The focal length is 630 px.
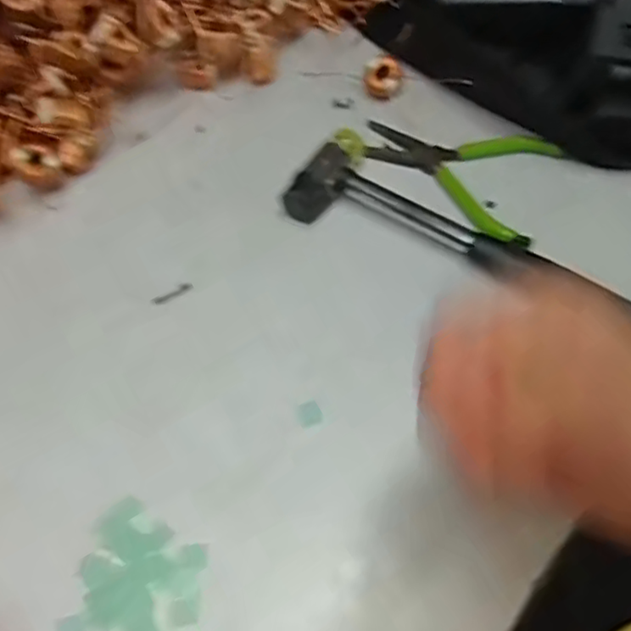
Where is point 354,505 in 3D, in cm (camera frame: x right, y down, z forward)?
(1.7, 8.3, 27.5)

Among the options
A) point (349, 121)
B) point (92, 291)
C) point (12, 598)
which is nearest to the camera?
point (12, 598)

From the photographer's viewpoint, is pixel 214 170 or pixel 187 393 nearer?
pixel 187 393

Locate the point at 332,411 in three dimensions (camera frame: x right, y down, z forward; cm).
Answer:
(0.8, 4.6, 29.8)

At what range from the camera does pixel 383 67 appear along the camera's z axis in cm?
39.7

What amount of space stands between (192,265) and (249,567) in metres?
0.160

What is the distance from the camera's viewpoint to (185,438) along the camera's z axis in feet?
0.965

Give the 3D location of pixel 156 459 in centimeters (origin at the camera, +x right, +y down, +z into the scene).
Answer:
(-7.3, 6.6, 29.1)

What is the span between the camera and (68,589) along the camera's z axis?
0.264 m

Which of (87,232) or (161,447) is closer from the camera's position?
(161,447)

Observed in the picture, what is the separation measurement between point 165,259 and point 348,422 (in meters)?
0.138

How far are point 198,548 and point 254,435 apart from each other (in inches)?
2.14

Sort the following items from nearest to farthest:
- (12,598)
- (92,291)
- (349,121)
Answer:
(12,598), (92,291), (349,121)

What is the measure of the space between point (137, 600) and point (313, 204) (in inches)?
8.37

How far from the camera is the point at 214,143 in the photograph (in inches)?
15.38

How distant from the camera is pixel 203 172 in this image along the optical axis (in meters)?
0.377

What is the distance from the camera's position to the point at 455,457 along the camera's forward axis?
0.634 feet

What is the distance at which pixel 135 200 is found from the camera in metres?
0.369

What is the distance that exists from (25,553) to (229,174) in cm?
22.6

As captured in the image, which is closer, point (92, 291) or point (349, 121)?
point (92, 291)

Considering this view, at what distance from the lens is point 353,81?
1.326 feet

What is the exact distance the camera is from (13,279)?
0.351 meters

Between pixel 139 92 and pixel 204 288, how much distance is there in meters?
0.161
